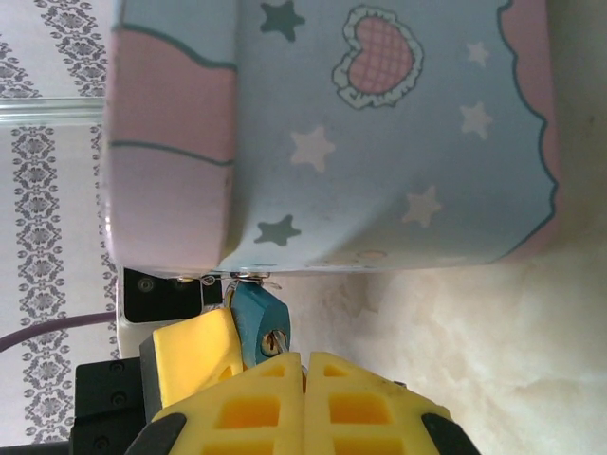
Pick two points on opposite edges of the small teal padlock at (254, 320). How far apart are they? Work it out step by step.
True size ≈ 1.8 cm
Endpoints: (235, 326), (288, 310)
Apparent size = √((288 - 235)² + (326 - 310)²) = 55 px
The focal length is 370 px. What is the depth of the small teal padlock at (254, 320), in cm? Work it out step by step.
Depth = focal length · true size / apparent size = 370 · 1.8 / 55 = 12.1 cm
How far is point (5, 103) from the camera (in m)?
0.685
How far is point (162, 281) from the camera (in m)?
0.208
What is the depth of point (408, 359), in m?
0.162
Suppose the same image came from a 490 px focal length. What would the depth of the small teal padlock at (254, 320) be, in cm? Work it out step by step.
Depth = focal length · true size / apparent size = 490 · 1.8 / 55 = 16.0 cm
